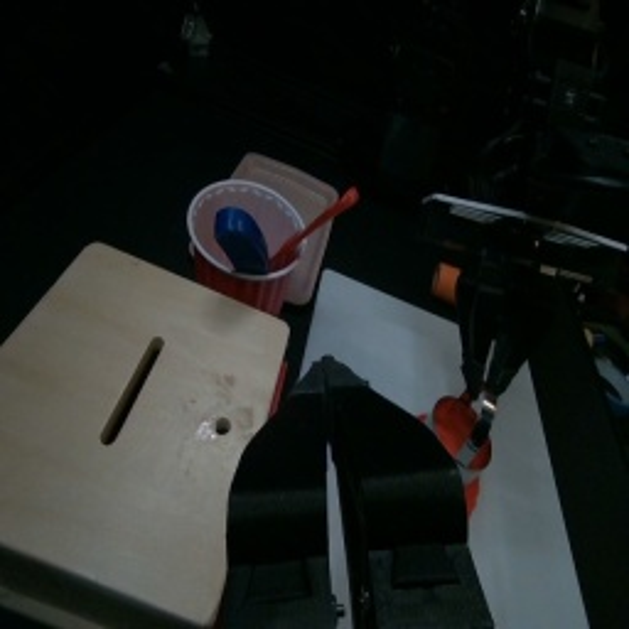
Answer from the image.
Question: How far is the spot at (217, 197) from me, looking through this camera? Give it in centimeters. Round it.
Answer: 34 centimeters

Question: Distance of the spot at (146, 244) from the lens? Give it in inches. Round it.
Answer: 17 inches

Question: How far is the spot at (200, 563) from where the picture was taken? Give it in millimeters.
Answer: 170 millimeters

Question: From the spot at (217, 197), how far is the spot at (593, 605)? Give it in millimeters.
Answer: 411 millimeters

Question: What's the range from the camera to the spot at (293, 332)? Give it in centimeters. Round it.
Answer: 41 centimeters

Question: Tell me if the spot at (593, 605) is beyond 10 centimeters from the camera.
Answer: yes

